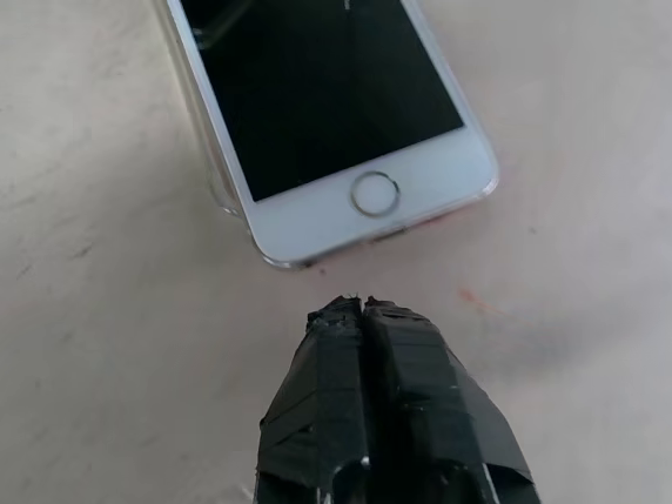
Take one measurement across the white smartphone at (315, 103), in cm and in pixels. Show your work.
True span ≈ 6.4 cm
Edges: (208, 142), (442, 57)
Span in pixels = √((442 − 208)² + (142 − 57)²) = 249 px
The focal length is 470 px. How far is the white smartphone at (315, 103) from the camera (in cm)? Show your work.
Distance = focal length × true span ÷ span in pixels = 470 × 6.4 ÷ 249 = 12.1 cm
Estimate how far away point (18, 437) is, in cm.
10.5
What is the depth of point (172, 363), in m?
0.108
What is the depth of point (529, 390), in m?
0.109
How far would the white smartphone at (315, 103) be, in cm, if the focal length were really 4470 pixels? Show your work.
Distance = focal length × true span ÷ span in pixels = 4470 × 6.4 ÷ 249 = 114.9 cm
